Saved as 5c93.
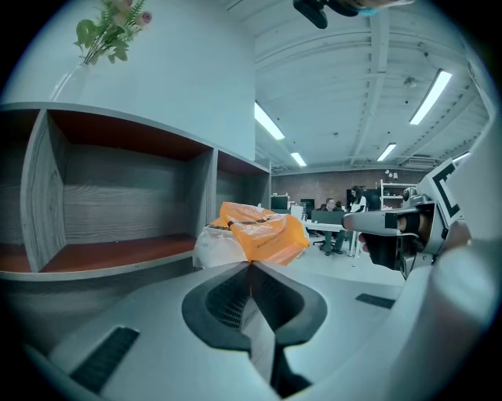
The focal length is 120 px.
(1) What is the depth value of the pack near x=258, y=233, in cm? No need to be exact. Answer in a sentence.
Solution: I'd estimate 12 cm.
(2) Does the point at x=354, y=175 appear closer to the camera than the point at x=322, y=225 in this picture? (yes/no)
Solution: no
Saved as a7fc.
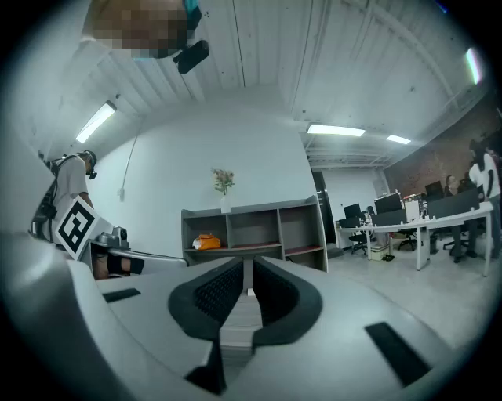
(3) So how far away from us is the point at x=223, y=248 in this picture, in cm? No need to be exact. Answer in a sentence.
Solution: The point at x=223, y=248 sits about 70 cm away.
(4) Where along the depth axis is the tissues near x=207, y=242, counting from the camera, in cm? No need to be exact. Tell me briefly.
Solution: About 67 cm from the camera.
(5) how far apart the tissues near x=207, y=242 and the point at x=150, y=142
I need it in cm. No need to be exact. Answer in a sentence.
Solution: The distance is about 136 cm.
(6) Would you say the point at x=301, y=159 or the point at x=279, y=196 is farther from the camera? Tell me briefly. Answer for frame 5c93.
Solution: Probably the point at x=301, y=159.
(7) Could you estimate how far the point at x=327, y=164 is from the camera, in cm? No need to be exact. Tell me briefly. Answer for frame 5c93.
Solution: 405 cm or so.
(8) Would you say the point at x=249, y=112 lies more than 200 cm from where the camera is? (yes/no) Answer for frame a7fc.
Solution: no
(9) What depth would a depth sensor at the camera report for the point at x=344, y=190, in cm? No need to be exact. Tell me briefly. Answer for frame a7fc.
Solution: About 344 cm.
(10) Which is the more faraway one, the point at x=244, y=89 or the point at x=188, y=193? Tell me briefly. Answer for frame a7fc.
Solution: Looks like the point at x=244, y=89.
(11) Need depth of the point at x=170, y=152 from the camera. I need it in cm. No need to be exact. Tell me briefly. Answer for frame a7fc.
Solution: Roughly 100 cm.
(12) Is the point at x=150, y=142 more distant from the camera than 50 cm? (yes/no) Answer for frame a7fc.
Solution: yes
